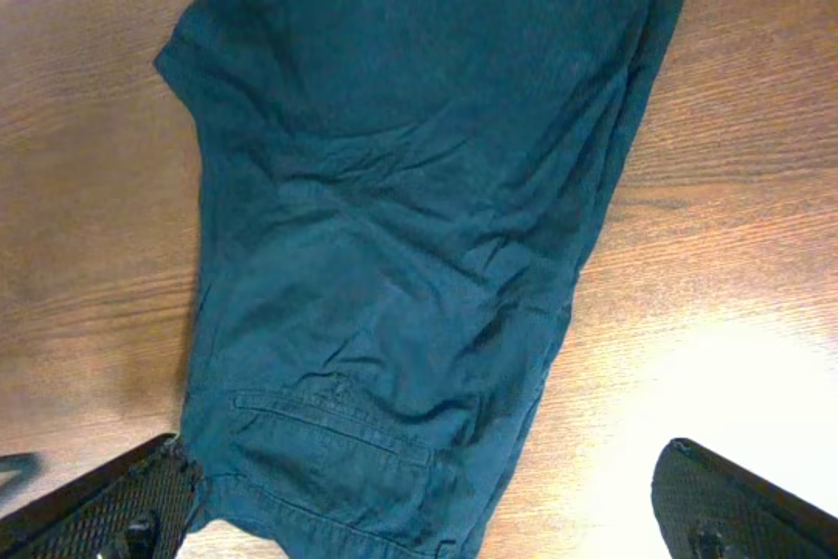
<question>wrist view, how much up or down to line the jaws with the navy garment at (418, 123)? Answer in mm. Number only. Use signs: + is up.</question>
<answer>24</answer>
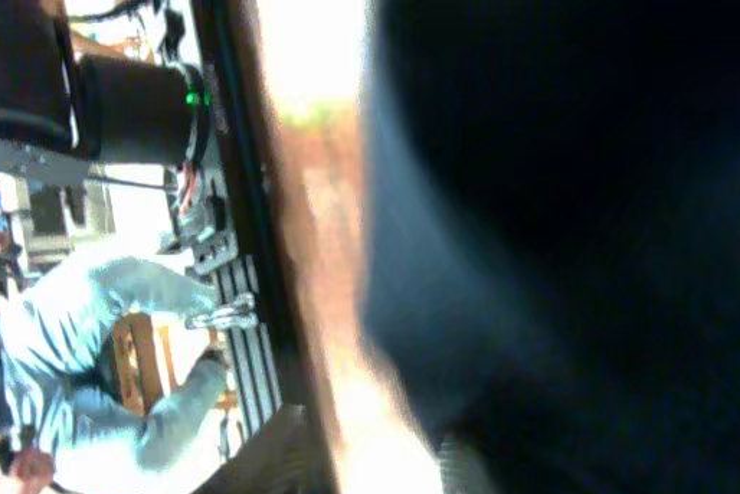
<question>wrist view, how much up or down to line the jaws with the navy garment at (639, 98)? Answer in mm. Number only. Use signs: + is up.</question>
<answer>59</answer>
